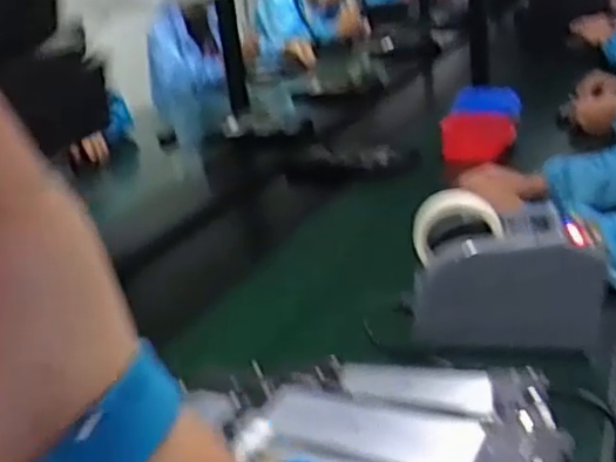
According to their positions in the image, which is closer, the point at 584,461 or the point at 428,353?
the point at 584,461

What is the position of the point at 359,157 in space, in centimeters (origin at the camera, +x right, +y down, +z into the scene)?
(11.2, -15.9, 165.8)

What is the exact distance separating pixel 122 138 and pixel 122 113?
0.246 feet

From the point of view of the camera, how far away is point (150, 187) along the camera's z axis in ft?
6.661

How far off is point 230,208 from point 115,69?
50.64 inches

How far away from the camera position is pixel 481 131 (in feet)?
5.145

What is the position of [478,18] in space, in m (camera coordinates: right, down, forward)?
(0.424, -0.531, 1.897)

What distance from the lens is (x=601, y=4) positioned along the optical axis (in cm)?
268.6

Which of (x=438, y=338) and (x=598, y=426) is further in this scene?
(x=438, y=338)

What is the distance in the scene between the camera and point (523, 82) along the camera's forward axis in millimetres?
2004

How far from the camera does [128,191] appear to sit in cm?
208.9

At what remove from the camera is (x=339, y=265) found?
118.6 centimetres

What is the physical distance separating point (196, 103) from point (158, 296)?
4.235 feet

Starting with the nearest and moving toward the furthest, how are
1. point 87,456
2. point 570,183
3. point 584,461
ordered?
point 87,456, point 584,461, point 570,183

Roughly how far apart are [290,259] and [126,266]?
325 mm

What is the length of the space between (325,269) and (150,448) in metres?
1.009

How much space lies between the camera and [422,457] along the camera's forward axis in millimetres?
404

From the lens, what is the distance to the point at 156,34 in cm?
268.9

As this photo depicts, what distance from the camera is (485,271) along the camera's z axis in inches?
33.70

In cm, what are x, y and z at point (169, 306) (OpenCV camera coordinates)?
(-25.1, 13.7, 138.3)

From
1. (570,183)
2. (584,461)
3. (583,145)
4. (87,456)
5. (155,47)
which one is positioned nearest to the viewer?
(87,456)

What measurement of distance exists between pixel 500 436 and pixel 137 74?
2.540 meters

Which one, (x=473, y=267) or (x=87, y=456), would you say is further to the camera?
(x=473, y=267)
